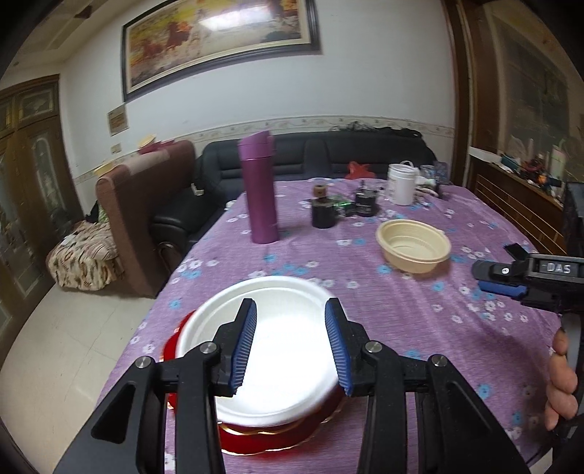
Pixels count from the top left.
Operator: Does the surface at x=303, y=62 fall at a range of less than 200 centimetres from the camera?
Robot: Yes.
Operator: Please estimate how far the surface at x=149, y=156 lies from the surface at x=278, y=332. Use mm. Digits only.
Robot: 1520
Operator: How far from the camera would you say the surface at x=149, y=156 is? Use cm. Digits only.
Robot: 119.8
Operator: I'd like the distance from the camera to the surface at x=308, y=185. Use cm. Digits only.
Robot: 77.5
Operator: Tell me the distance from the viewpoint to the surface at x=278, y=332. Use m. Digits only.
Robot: 0.223
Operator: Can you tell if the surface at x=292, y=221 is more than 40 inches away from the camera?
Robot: No.
